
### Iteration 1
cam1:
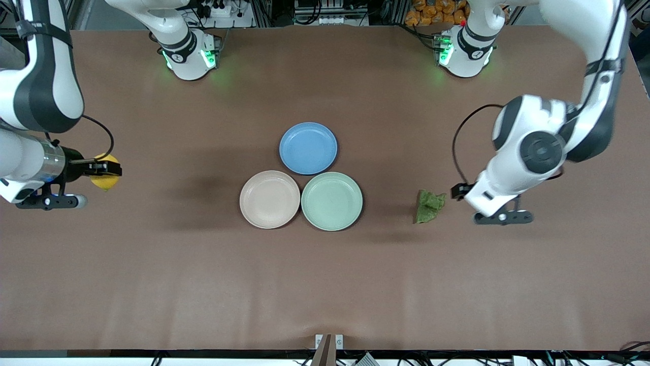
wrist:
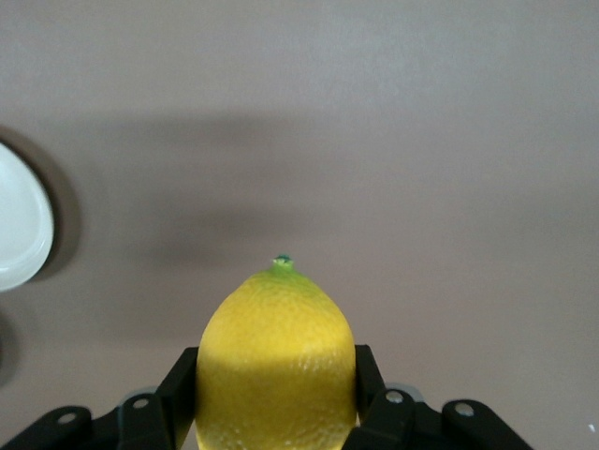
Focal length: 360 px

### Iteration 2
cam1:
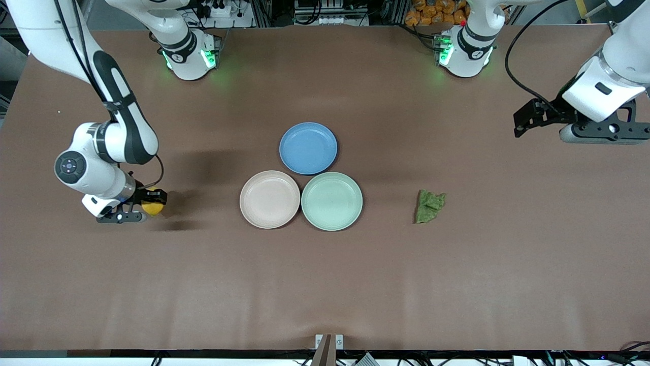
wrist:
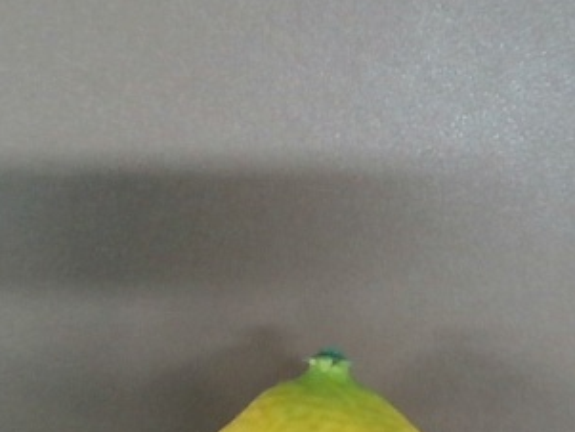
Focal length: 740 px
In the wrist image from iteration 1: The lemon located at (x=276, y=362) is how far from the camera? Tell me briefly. Maybe 0.114 m.
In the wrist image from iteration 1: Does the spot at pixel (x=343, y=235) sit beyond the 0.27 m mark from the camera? Yes
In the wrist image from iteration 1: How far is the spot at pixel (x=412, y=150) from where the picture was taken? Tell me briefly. Its depth is about 0.403 m.
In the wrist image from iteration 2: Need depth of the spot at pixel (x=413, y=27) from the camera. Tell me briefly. It's about 0.176 m away.
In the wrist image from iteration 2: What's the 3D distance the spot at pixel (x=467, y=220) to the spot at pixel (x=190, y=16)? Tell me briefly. Just about 0.081 m.
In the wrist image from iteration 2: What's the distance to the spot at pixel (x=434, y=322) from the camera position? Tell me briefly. The depth is 0.180 m.
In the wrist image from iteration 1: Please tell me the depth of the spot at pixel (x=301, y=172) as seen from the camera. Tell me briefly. Roughly 0.410 m.
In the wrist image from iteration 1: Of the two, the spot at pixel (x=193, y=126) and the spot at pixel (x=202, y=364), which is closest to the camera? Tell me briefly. The spot at pixel (x=202, y=364) is closer.
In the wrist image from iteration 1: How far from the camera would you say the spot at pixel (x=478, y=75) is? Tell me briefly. It's about 0.377 m away.
